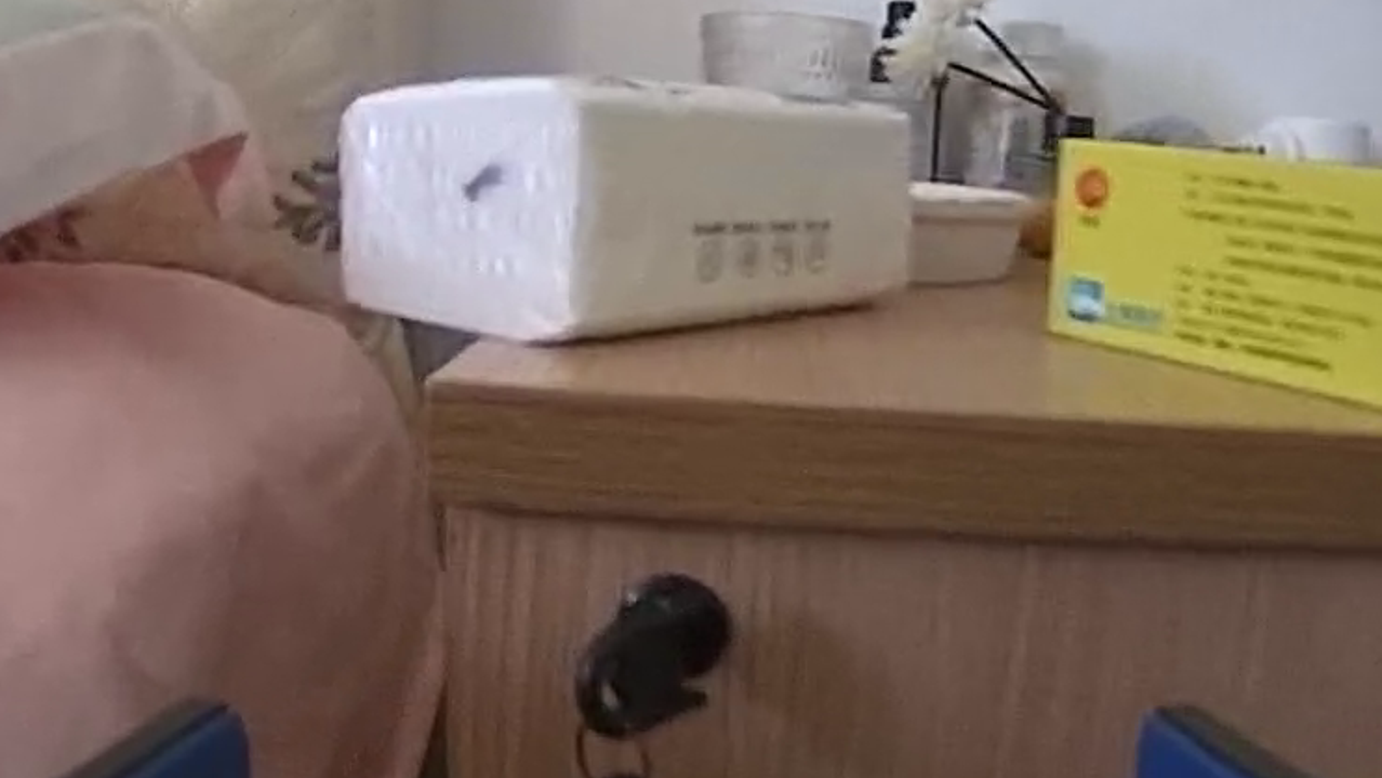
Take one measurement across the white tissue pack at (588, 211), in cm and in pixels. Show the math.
Actual span ~ 16.0 cm
Edges: (341, 211), (912, 211)
Span in the image = 912 - 341 = 571 px
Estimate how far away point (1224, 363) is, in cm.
31.9
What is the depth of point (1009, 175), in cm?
64.2
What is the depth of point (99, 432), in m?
0.342
